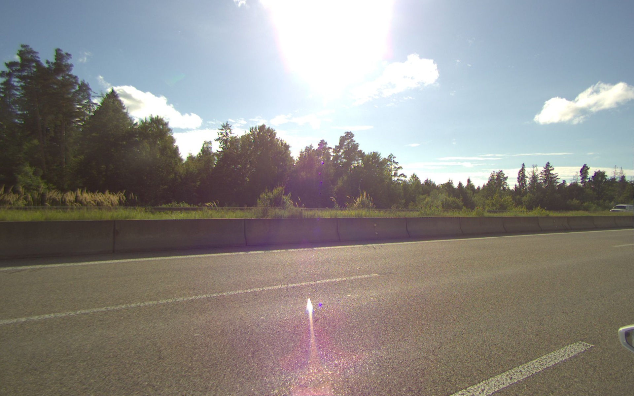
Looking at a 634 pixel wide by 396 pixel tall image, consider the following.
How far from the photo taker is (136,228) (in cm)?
882

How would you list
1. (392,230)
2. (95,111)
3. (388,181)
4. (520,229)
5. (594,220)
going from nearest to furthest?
(392,230)
(520,229)
(594,220)
(95,111)
(388,181)

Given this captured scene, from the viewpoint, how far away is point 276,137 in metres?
69.8

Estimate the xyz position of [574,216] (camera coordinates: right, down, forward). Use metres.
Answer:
(16.94, 1.04, 21.61)

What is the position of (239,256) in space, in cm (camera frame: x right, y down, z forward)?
(-195, 131, 795)

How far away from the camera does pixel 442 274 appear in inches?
262

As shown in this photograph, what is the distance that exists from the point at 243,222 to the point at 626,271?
982 centimetres

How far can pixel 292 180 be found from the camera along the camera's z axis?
186 ft

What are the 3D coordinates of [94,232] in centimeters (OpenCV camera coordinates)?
(-577, 79, 832)

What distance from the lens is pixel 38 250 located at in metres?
7.62

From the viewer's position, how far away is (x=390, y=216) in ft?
44.3

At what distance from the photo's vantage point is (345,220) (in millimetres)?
12305

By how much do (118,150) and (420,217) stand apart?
5060 cm

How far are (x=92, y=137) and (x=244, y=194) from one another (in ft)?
79.1

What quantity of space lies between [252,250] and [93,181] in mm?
52528

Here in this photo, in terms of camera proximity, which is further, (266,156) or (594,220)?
(266,156)

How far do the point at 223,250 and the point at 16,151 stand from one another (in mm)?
57383

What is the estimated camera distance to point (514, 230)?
55.8 feet

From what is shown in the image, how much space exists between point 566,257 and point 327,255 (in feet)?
22.2

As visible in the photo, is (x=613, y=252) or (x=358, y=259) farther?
(x=613, y=252)

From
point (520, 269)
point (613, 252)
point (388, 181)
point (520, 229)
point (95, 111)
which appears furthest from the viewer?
point (388, 181)

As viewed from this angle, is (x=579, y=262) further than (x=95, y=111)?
No

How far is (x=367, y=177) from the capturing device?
73412 mm
